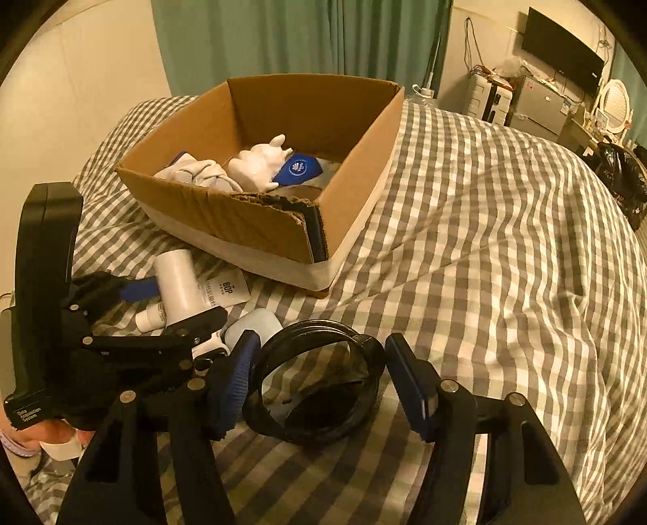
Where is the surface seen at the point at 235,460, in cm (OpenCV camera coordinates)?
(-4.6, 9.7, 9.6)

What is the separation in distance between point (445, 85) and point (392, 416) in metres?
2.268

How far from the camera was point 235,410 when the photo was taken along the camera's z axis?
7.4 cm

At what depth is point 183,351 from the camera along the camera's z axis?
0.121 m

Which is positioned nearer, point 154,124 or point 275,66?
point 154,124

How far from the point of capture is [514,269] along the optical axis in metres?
0.160

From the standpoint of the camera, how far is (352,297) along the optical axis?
20.9cm

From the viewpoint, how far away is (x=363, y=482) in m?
0.083

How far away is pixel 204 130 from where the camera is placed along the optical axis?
248 millimetres

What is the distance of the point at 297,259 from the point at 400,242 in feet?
0.390

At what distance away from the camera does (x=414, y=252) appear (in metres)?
0.202

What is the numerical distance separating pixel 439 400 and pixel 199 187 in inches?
6.05

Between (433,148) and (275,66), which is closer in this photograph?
(433,148)

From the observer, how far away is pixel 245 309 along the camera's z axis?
209 millimetres

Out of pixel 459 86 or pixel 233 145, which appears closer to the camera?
pixel 233 145

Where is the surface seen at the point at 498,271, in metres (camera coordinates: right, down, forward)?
(0.135, 0.000, 0.158)

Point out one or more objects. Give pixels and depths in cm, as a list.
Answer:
- pale cloth (194,172): 17.8 cm
- checked bedspread (485,242): 18.9 cm
- white figurine (259,162): 23.3 cm
- white bottle (178,279): 16.6 cm
- small white tube (150,317): 18.5 cm
- cardboard box (251,226): 13.5 cm

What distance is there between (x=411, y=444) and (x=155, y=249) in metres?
0.293
